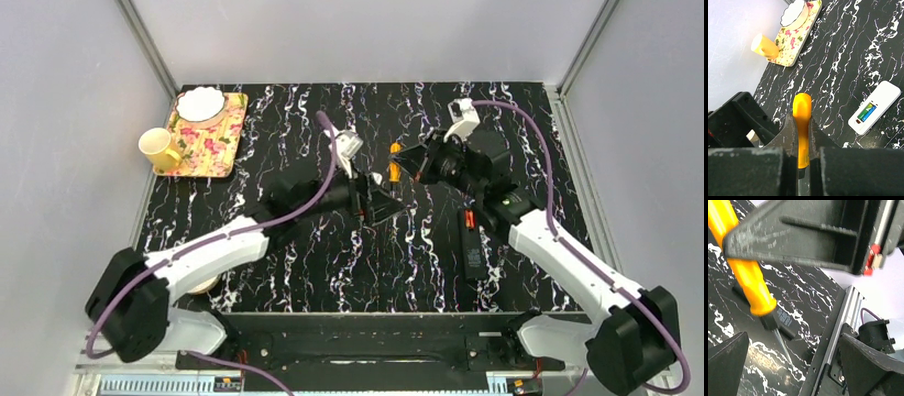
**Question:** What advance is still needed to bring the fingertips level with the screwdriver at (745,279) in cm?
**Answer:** 0.5

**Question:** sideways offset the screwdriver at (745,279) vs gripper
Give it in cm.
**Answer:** left 2.8

